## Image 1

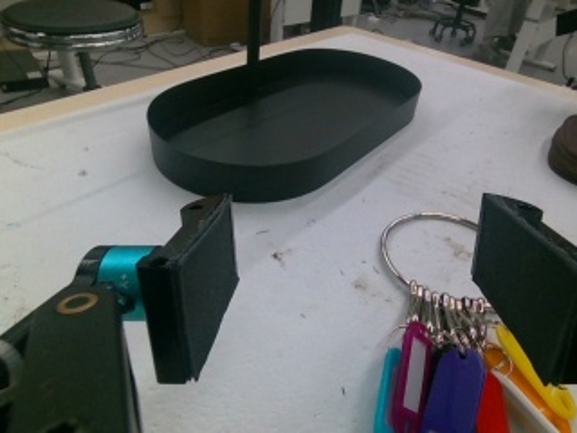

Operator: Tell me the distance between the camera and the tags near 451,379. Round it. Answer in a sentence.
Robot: As far as I can tell, the tags near 451,379 are 15 centimetres from the camera.
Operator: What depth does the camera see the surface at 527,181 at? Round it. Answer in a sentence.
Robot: From the lens, the surface at 527,181 is about 31 centimetres away.
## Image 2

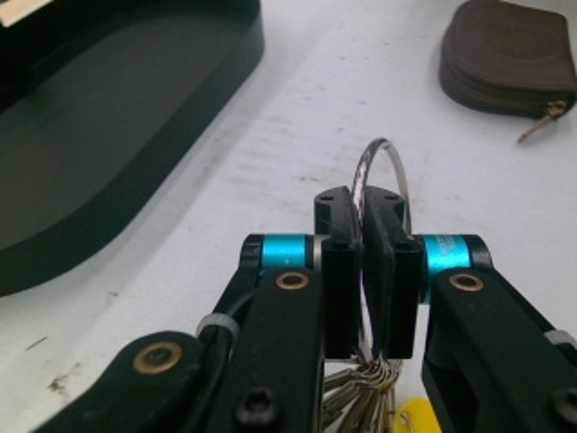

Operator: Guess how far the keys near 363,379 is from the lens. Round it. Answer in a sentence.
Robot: Along the camera's viewing axis, the keys near 363,379 are 10 centimetres out.
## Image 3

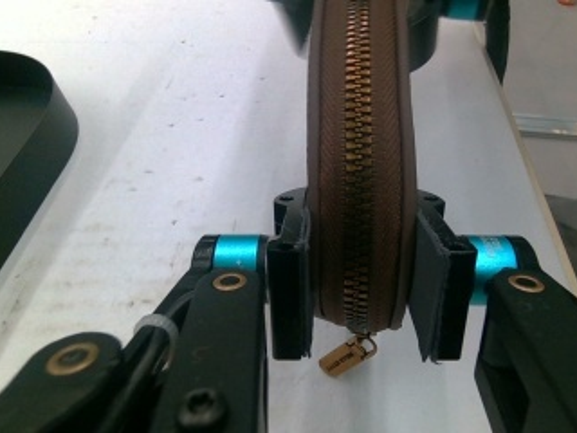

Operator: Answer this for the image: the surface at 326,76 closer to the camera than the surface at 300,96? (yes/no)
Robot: yes
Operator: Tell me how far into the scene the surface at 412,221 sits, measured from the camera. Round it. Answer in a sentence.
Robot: The photo places the surface at 412,221 at a depth of 9 centimetres.
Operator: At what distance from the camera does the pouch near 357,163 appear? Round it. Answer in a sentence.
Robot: As far as I can tell, the pouch near 357,163 is 8 centimetres from the camera.
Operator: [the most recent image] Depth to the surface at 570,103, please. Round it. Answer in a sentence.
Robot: Along the camera's viewing axis, the surface at 570,103 is 118 centimetres out.
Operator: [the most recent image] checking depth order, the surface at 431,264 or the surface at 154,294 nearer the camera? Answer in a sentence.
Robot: The nearer to the camera, of the surface at 431,264 and the surface at 154,294, is the surface at 431,264.
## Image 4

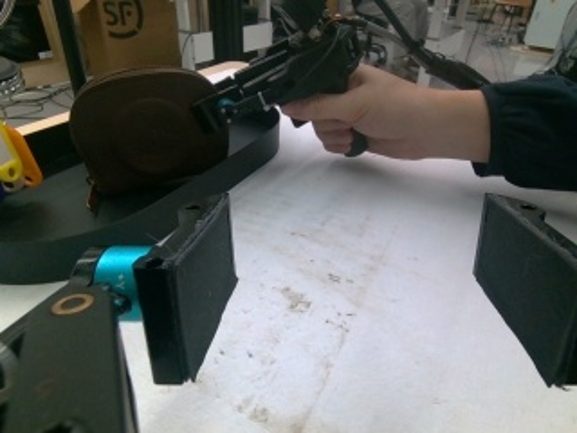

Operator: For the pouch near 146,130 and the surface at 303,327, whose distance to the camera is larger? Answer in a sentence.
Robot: For the pouch near 146,130 versus the surface at 303,327, the deeper object is the pouch near 146,130.
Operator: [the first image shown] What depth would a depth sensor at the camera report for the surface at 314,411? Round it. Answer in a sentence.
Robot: The distance between the lens and the surface at 314,411 is 16 centimetres.
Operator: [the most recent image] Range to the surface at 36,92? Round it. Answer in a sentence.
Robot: The surface at 36,92 is at a depth of 232 centimetres.
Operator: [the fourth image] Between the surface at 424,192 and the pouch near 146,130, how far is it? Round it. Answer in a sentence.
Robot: The actual distance between the pouch near 146,130 and the surface at 424,192 is close to 23 centimetres.
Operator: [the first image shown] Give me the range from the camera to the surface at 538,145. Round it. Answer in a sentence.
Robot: Seen from the camera, the surface at 538,145 lies at a depth of 37 centimetres.
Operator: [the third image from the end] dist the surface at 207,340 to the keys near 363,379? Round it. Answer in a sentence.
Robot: The estimated distance from the keys near 363,379 to the surface at 207,340 is 6 centimetres.
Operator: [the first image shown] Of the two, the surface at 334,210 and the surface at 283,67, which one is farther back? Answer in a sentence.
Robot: Checking the surface at 334,210 against the surface at 283,67, the farther from the camera turns out to be the surface at 283,67.
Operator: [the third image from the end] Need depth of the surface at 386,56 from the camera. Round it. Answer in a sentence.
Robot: The distance between the lens and the surface at 386,56 is 29 centimetres.
